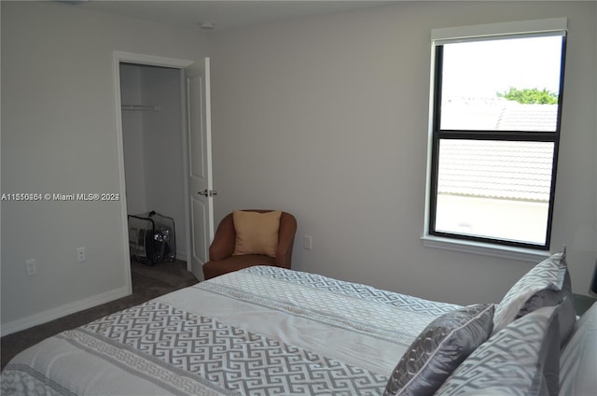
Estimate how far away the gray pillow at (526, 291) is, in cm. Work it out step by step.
Endpoints: (565, 250), (492, 333)
Physical span ≈ 33.4 cm
Span in pixels = sqrt((565 - 492)^2 + (333 - 250)^2) = 111 px
Focal length ≈ 460 px
Depth = focal length * physical span / span in pixels = 460 * 33.4 / 111 = 138.4 cm
